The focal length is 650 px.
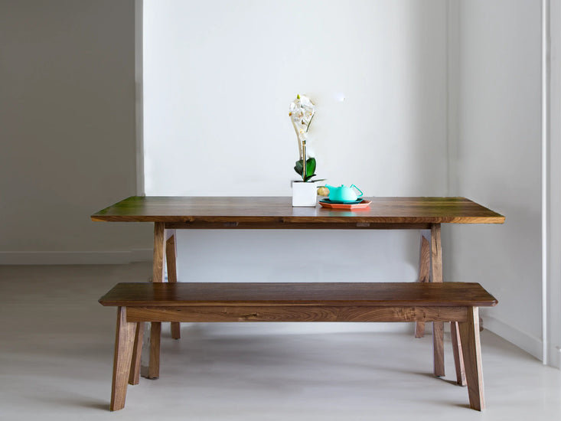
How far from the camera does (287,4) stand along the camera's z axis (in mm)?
3972

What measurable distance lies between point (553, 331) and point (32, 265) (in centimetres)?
485

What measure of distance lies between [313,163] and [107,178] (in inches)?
144

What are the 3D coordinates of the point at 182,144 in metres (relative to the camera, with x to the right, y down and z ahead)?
(-0.61, -0.41, 4.04)

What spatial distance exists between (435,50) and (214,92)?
4.64 feet

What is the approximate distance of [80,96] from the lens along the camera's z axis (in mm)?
6299

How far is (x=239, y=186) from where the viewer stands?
4052 millimetres

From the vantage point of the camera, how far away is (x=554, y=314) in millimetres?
3117

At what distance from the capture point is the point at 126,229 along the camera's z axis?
20.8 ft

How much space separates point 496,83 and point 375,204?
1.04 meters

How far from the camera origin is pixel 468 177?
3.91m

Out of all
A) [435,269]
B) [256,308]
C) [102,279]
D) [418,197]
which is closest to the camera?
[256,308]

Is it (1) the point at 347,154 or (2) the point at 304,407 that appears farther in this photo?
(1) the point at 347,154

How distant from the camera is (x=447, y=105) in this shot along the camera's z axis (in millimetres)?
4021

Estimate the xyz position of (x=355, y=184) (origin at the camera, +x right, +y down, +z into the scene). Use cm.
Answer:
(47, -17, 406)

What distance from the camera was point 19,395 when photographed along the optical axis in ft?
9.28

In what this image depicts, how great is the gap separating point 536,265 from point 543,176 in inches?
18.0

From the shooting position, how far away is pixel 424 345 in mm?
3580

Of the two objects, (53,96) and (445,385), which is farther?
(53,96)

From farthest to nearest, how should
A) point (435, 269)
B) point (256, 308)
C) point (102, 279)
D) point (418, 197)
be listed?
point (102, 279), point (418, 197), point (435, 269), point (256, 308)

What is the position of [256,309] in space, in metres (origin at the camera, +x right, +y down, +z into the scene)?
(-0.09, 0.38, 2.53)

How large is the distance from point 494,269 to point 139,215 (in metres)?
2.05

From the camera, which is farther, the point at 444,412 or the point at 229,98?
the point at 229,98
